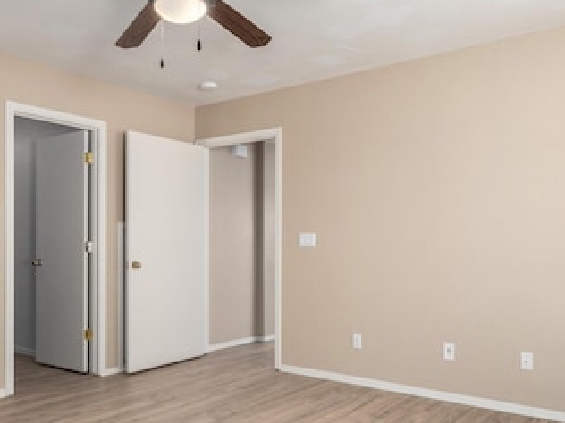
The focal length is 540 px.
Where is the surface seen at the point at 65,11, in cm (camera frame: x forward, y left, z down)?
(315, 127, -116)

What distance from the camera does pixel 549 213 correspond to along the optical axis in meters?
3.57

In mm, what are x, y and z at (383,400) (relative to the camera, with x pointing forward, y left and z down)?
(3848, -710, 1352)

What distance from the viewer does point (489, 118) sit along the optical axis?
3825mm

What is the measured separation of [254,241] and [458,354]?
289cm

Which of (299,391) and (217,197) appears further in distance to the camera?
(217,197)

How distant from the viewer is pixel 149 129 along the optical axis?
497 cm

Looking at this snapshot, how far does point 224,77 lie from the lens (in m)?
4.46

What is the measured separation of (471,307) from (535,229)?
2.19 ft

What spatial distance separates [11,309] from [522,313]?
3537 mm

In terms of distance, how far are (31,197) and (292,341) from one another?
2972mm

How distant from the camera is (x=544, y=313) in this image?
3.54 meters

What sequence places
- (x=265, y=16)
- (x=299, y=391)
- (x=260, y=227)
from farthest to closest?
(x=260, y=227) > (x=299, y=391) > (x=265, y=16)

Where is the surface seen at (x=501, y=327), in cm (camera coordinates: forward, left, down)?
(369, -145, 78)

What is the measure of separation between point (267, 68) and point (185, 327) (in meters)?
2.43

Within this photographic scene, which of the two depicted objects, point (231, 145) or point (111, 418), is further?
point (231, 145)

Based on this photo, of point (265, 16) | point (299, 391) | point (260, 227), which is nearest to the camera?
point (265, 16)

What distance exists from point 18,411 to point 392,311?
2.73 meters

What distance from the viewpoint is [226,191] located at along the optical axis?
19.1ft

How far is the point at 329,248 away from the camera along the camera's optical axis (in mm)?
4502

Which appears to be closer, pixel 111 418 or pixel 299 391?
pixel 111 418

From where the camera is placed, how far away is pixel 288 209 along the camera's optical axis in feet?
15.5

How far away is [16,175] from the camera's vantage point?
17.6ft
